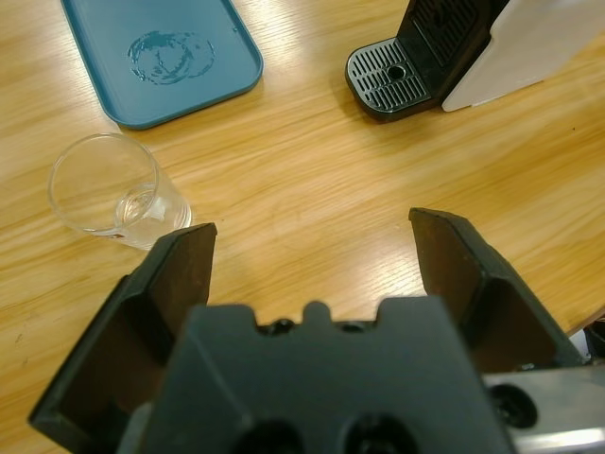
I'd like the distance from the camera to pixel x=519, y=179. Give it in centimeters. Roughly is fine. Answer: Roughly 32 centimeters
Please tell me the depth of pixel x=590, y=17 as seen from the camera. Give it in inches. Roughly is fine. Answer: Roughly 9 inches
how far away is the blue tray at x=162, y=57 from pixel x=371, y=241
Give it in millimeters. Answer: Roughly 299 millimeters
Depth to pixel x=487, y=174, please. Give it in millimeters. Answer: Roughly 317 millimeters
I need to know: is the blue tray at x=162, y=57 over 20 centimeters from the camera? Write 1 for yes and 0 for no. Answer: 1
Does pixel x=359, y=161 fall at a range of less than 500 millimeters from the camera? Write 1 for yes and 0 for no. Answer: 1
